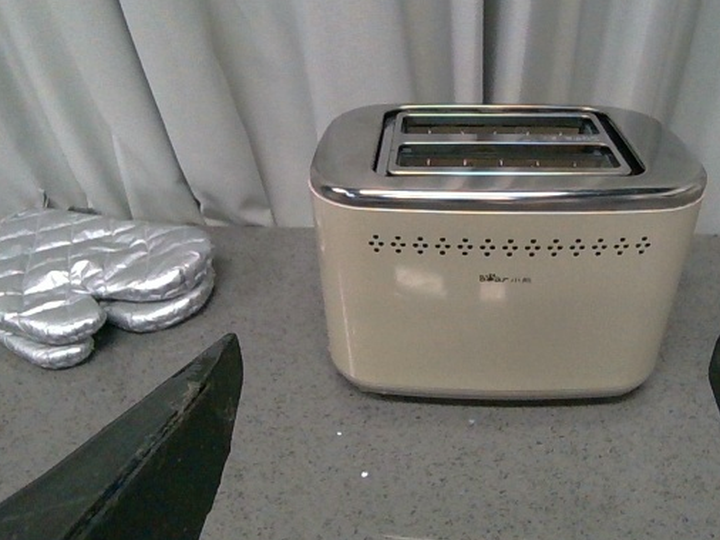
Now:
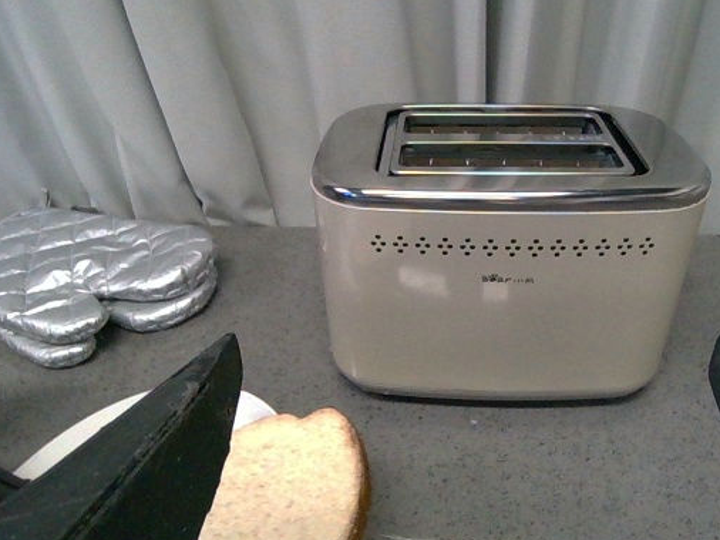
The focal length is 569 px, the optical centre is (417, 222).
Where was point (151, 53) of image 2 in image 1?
[148, 53]
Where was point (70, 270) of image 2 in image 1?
[67, 270]
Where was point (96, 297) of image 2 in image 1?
[93, 297]
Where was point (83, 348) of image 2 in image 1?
[81, 348]
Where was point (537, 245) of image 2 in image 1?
[534, 245]
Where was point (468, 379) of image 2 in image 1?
[466, 379]
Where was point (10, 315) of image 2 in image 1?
[8, 316]
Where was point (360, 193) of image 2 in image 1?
[358, 193]
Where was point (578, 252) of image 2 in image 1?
[575, 252]
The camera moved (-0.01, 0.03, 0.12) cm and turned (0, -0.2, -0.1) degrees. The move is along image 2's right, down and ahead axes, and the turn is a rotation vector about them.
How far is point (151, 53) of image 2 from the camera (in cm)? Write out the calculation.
Match in image 1: (148, 53)
Lens distortion: small
Corrected for the turn = (148, 53) rotated by (0, 0.2, 0.1) degrees = (151, 53)
Parallax in x = 151 - 151 = 0 px, too small to triangulate
Depth by eye ~ 50.5 cm
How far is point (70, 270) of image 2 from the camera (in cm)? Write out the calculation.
Match in image 1: (67, 270)
Lens distortion: small
Corrected for the turn = (67, 270) rotated by (0, 0.2, 0.1) degrees = (70, 269)
Parallax in y = 269 - 270 = -1 px, too small to triangulate
Depth by eye ~ 49.8 cm
